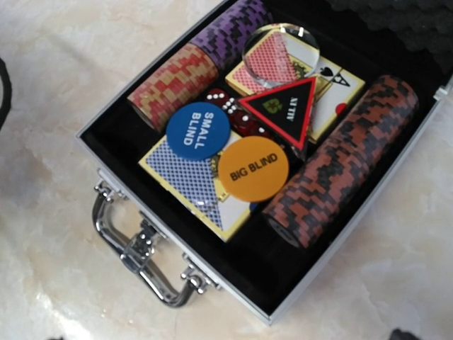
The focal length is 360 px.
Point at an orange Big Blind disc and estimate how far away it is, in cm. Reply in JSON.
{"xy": [253, 166], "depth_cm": 24.7}
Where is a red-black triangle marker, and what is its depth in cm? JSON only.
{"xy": [284, 108], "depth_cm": 25.5}
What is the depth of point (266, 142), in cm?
25.3
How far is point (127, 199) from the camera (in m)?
0.283
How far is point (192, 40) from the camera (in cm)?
28.5
